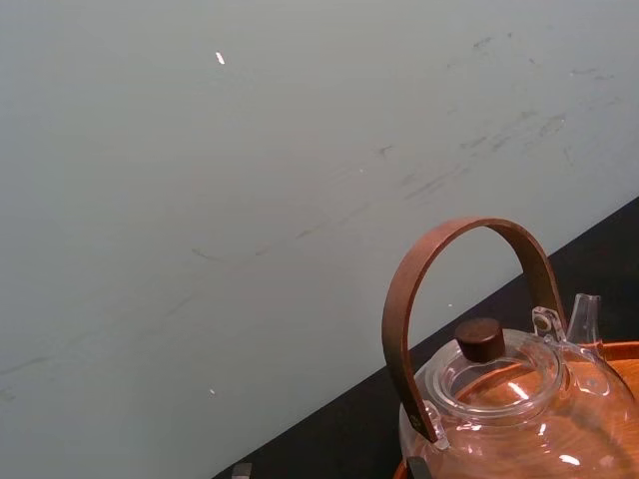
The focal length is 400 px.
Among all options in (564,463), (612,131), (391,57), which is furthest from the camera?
(612,131)

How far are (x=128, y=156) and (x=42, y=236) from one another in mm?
97

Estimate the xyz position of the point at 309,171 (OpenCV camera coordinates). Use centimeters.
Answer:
(-1.4, -6.8, 39.4)

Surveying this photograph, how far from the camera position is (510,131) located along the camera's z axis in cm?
47.4

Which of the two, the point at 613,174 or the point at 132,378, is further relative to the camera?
the point at 613,174

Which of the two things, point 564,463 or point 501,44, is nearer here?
point 564,463

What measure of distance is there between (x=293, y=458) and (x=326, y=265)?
0.18 metres

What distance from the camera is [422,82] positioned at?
425 millimetres

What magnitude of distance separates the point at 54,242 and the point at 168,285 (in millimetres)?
99

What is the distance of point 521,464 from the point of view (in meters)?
0.19

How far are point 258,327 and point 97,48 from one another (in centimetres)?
28.5

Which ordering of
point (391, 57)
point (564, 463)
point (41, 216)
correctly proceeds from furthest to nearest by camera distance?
point (391, 57) → point (41, 216) → point (564, 463)

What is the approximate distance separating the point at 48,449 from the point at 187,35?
15.12 inches

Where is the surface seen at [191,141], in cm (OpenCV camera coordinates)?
(-11.9, -8.9, 35.6)

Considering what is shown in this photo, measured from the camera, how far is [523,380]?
0.704 feet

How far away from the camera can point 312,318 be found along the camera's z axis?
1.354 ft

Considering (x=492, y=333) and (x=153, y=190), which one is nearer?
(x=492, y=333)

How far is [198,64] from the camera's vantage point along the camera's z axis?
0.35 metres

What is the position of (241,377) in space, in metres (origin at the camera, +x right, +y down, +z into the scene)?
(-0.082, 0.138, 0.395)

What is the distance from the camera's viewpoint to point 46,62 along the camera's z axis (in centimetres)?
31.7

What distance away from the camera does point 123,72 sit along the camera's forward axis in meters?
0.33

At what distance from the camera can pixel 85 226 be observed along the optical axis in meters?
0.34

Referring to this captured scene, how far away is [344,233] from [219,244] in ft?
0.42
